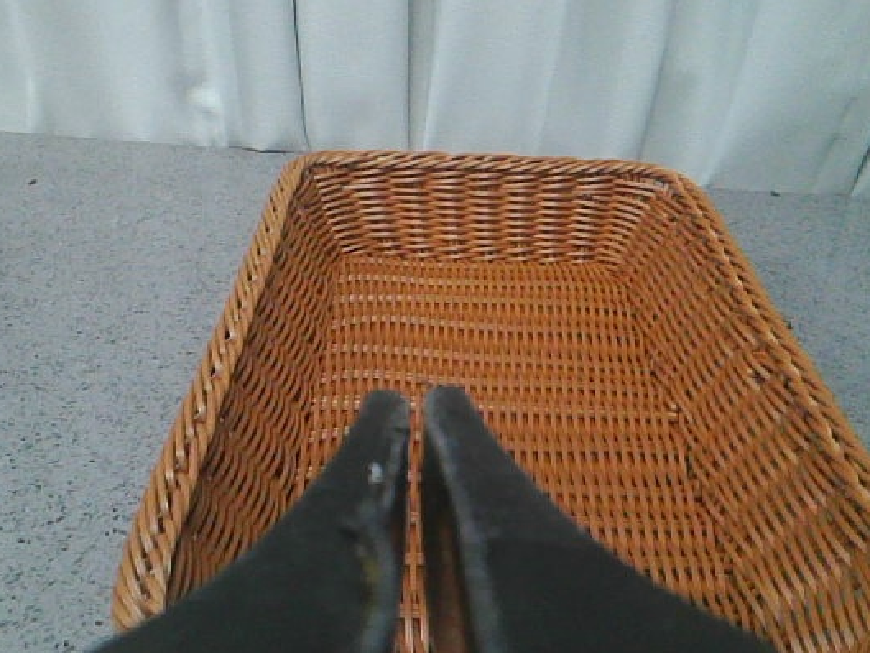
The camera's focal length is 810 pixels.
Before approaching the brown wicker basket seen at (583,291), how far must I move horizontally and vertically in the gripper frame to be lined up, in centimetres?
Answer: Right: 10.3 centimetres, down: 11.2 centimetres.
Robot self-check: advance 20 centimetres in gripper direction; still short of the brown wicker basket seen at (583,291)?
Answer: Yes.
